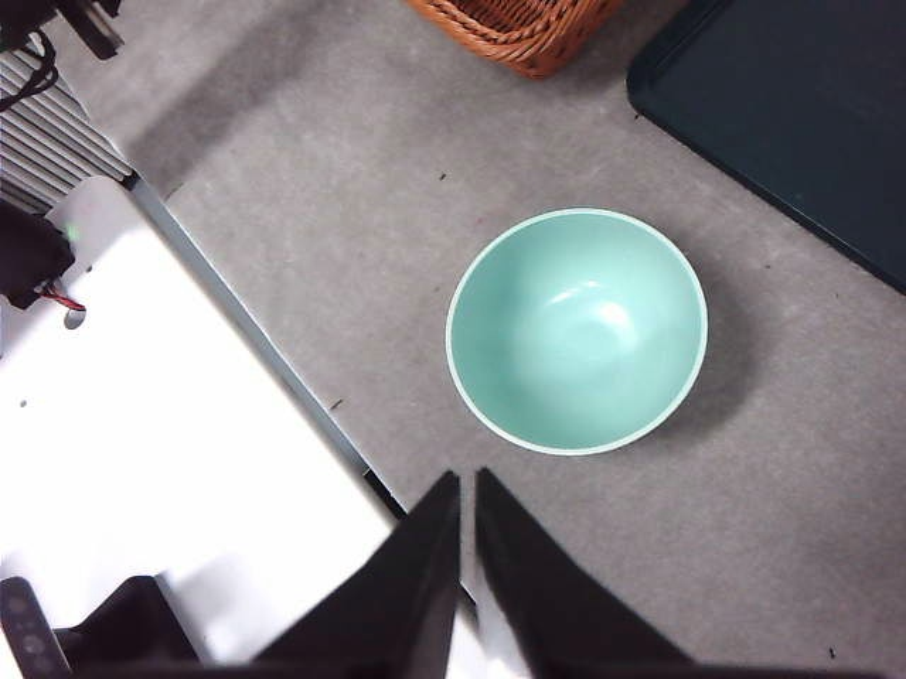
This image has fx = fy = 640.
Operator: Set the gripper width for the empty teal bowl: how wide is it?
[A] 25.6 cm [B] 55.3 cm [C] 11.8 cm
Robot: [C] 11.8 cm
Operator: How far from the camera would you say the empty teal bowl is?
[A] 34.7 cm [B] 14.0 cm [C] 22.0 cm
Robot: [A] 34.7 cm
